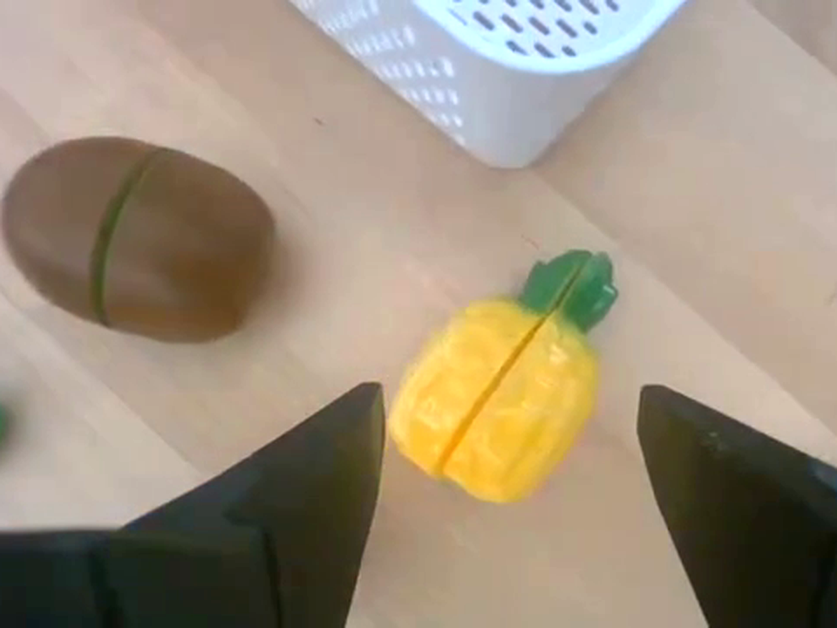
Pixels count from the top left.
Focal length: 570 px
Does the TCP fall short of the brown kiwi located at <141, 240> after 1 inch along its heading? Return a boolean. True
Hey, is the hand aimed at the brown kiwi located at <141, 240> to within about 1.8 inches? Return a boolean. False
